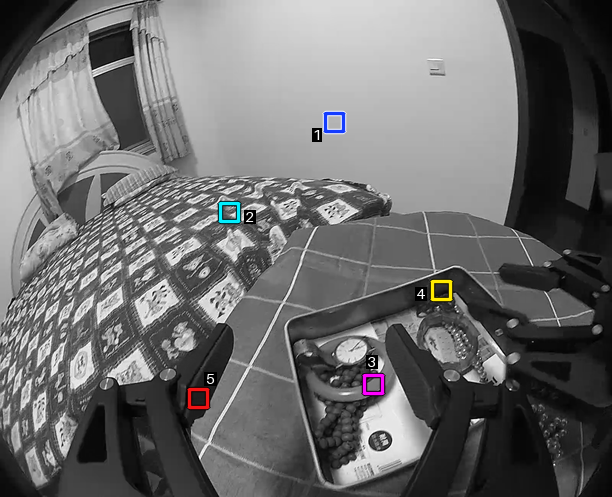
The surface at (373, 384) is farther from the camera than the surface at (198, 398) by 0.093m.
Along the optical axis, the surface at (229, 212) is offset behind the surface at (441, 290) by 0.303m.
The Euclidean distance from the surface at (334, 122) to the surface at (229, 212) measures 1.200m.
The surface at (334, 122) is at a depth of 1.352m.
